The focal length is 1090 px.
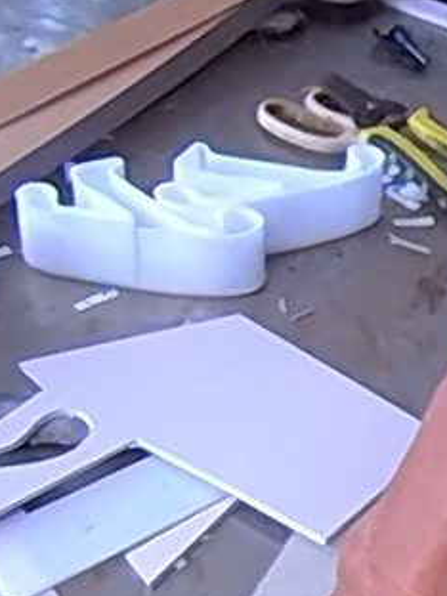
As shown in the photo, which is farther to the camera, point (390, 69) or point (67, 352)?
point (390, 69)

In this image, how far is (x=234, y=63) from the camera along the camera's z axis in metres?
0.828

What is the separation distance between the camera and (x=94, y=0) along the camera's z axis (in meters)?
0.949

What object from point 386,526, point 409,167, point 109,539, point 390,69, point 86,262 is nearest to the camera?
point 386,526

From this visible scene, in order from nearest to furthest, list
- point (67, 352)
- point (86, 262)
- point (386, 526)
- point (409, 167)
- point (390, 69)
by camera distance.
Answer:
1. point (386, 526)
2. point (67, 352)
3. point (86, 262)
4. point (409, 167)
5. point (390, 69)

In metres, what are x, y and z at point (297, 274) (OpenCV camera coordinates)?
(0.042, -0.014, 0.623)

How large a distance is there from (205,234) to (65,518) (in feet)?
0.585

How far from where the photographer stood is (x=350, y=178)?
63.2cm

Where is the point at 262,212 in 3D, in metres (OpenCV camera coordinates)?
(0.022, -0.047, 0.599)

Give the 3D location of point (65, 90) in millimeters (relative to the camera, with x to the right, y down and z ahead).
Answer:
(-104, -138, 728)

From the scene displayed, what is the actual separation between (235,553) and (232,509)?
2.1 cm

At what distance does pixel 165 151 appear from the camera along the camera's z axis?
0.741 meters

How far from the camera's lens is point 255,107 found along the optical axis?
770 mm

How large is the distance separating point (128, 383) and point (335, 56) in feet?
1.360

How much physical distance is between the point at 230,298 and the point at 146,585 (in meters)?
0.194

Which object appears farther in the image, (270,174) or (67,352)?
(270,174)

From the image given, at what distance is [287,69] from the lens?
0.830 meters

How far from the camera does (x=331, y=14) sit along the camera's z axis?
0.899 meters

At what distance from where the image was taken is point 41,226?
1.993 ft

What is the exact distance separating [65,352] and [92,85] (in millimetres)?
255

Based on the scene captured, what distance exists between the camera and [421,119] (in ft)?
2.370

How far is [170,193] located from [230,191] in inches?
1.31

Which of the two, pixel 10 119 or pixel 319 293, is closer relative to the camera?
pixel 319 293
